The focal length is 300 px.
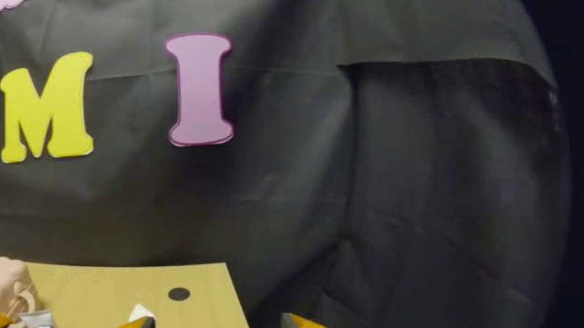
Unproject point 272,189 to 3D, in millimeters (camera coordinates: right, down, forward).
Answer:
(-54, 81, 874)

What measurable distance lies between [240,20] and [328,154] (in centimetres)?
51.2

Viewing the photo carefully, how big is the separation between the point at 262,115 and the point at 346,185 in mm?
365

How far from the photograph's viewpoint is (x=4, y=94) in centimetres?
55.5

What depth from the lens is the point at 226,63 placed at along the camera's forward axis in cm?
78.0

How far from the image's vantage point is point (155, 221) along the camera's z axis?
74.6 centimetres

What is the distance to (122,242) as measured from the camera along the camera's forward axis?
712 millimetres

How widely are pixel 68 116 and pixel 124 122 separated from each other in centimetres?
15.8

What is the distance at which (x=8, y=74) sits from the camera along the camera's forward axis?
54.2cm

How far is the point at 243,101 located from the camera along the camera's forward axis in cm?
81.1

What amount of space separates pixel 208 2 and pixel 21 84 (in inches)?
23.18

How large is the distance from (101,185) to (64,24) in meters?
0.561

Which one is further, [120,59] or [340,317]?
[340,317]

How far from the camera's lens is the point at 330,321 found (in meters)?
0.979

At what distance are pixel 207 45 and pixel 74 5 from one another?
435mm

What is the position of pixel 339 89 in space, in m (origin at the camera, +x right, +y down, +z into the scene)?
(0.160, -0.266, 0.932)

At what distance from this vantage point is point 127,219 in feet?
2.346

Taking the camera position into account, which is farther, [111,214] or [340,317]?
[340,317]

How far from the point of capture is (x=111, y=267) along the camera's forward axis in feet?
2.292

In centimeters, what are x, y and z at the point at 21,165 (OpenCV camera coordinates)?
(-72.0, -3.3, 58.8)
